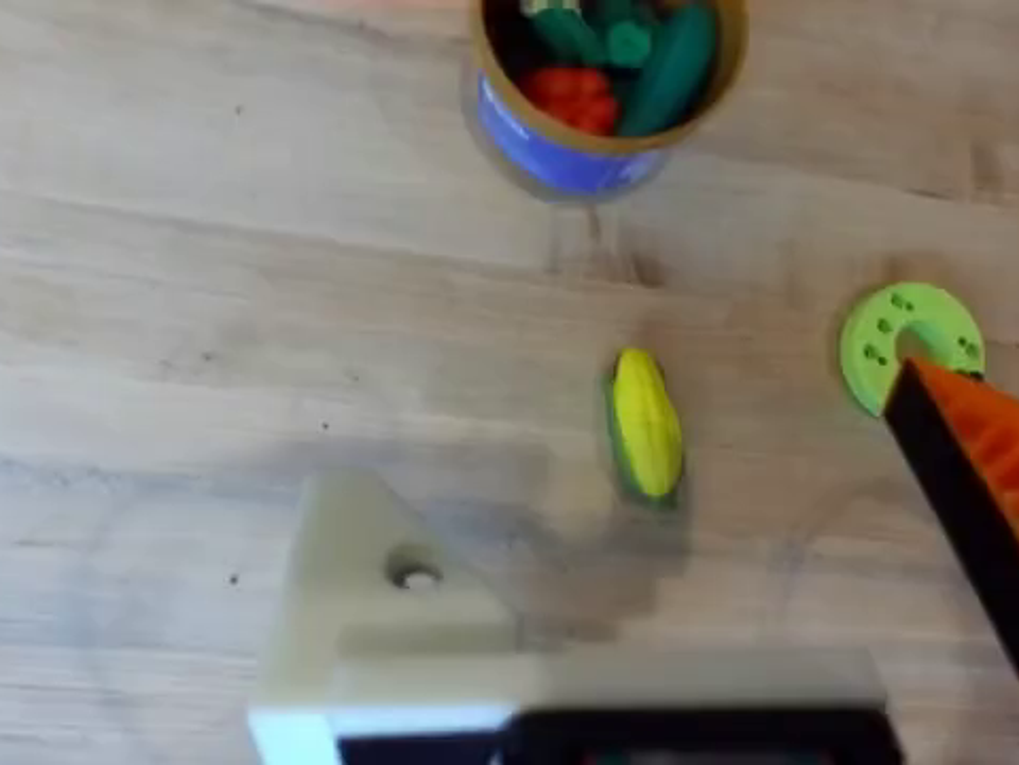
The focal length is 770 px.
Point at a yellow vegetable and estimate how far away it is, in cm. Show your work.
Pixel: (646, 421)
Endpoints: (607, 433), (680, 423)
Size in the image = √((680 − 607)² + (433 − 423)²) = 74 px
Real size ≈ 4.1 cm
Depth = focal length × real size ÷ size in the image = 770 × 4.1 ÷ 74 = 42.7 cm
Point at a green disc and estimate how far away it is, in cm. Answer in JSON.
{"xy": [905, 336], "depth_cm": 48.4}
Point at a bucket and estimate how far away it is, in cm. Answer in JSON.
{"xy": [578, 141], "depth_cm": 39.7}
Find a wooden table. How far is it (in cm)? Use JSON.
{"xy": [107, 319], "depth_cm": 40.7}
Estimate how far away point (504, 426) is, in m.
0.437
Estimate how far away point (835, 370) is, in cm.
48.6
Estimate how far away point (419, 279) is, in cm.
44.6
